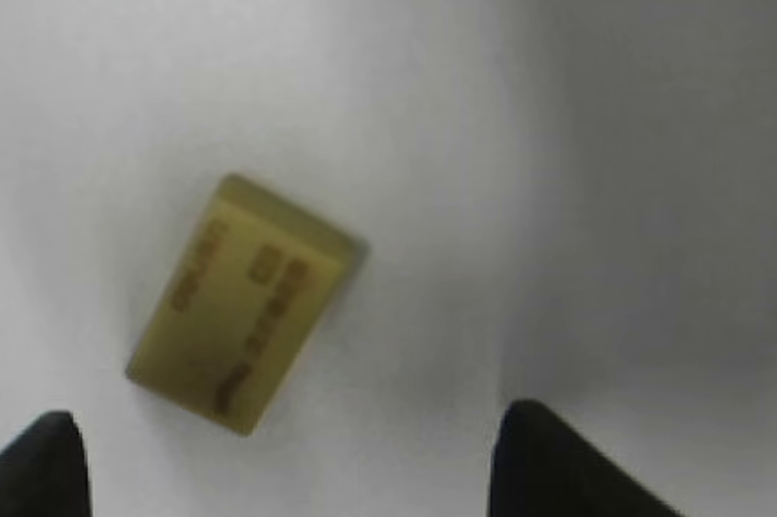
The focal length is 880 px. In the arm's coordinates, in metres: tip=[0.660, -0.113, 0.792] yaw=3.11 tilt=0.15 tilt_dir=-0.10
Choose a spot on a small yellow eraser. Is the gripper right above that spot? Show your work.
Small yellow eraser: at (246, 299)
Where the gripper would land: (300, 441)
Gap right in the image ≈ -0.007 m
Gap up in the image ≈ 0.024 m
Image right, in the arm's axes = (cos(yaw), sin(yaw)) = (cos(3.11), sin(3.11)) = (-1.000, 0.032)
Image up, in the arm's axes = (-sin(yaw), cos(yaw)) = (-0.032, -1.000)
Move = gap right × image right + gap up × image up = -0.007 × (-1.000, 0.032) + 0.024 × (-0.032, -1.000) = (0.006, -0.024) m
Goal = tip + move = (0.660, -0.113) + (0.006, -0.024) = (0.666, -0.137) m
Length of the move = √(0.006² + (-0.024)²) = 0.025 m
Lined up (within 0.02 m)? 0.025 ≥ 0.02, so no
